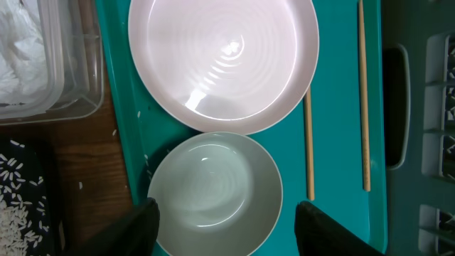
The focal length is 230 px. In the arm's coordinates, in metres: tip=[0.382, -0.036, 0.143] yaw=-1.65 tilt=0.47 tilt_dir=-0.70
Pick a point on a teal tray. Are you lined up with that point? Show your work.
Teal tray: at (153, 132)
Going straight down, the gripper lands at: (187, 151)
Error right in the image ≈ -0.032 m
Error up in the image ≈ 0.019 m
Image right, in the arm's axes = (cos(yaw), sin(yaw)) = (cos(-1.65), sin(-1.65)) = (-0.079, -0.997)
Image up, in the arm's axes = (-sin(yaw), cos(yaw)) = (0.997, -0.079)
Move = error right × image right + error up × image up = -0.032 × (-0.079, -0.997) + 0.019 × (0.997, -0.079) = (0.021, 0.030) m
Target = tip + move = (0.382, -0.036) + (0.021, 0.030) = (0.403, -0.006) m
Distance to move = √(0.021² + 0.030²) = 0.037 m
Lined up (within 0.02 m)? 0.037 ≥ 0.02, so no
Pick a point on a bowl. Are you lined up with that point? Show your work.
Bowl: at (215, 189)
Going straight down, the gripper lands at: (187, 151)
Error right in the image ≈ 0.029 m
Error up in the image ≈ -0.043 m
Image right, in the arm's axes = (cos(yaw), sin(yaw)) = (cos(-1.65), sin(-1.65)) = (-0.079, -0.997)
Image up, in the arm's axes = (-sin(yaw), cos(yaw)) = (0.997, -0.079)
Move = error right × image right + error up × image up = 0.029 × (-0.079, -0.997) + (-0.043) × (0.997, -0.079) = (-0.045, -0.026) m
Target = tip + move = (0.382, -0.036) + (-0.045, -0.026) = (0.337, -0.062) m
Distance to move = √((-0.045)² + (-0.026)²) = 0.052 m
Lined up (within 0.02 m)? 0.052 ≥ 0.02, so no
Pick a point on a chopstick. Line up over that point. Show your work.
Chopstick: at (362, 48)
Going straight down, the gripper lands at: (187, 151)
Error right in the image ≈ 0.213 m
Error up in the image ≈ 0.118 m
Image right, in the arm's axes = (cos(yaw), sin(yaw)) = (cos(-1.65), sin(-1.65)) = (-0.079, -0.997)
Image up, in the arm's axes = (-sin(yaw), cos(yaw)) = (0.997, -0.079)
Move = error right × image right + error up × image up = 0.213 × (-0.079, -0.997) + 0.118 × (0.997, -0.079) = (0.101, -0.222) m
Target = tip + move = (0.382, -0.036) + (0.101, -0.222) = (0.483, -0.258) m
Distance to move = √(0.101² + (-0.222)²) = 0.244 m
Lined up before the move (within 0.02 m)? 0.244 ≥ 0.02, so no
